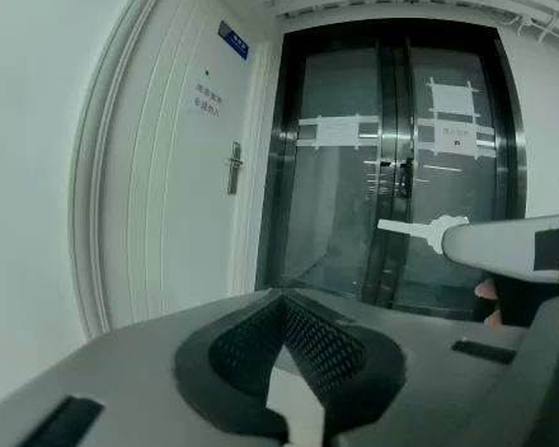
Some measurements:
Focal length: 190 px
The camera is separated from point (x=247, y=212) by 1.3 m.
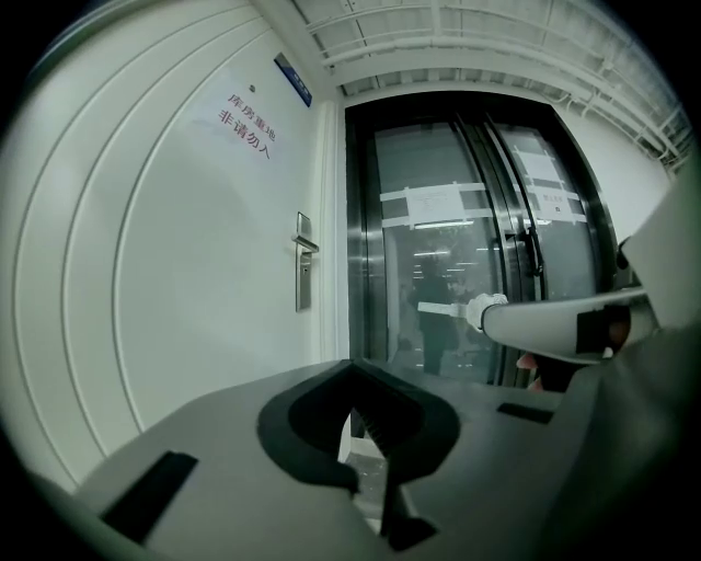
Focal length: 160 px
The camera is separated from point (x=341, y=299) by 0.7 m.
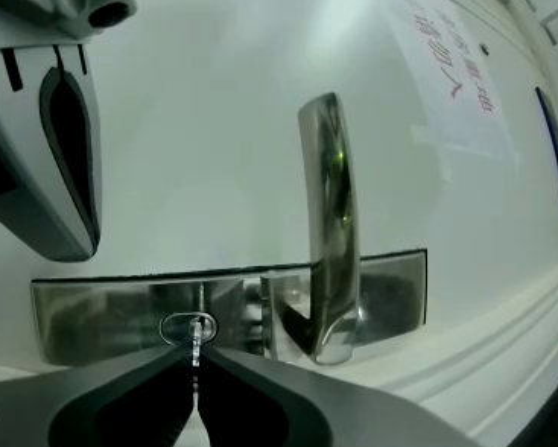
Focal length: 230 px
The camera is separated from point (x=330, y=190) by 0.1 m.
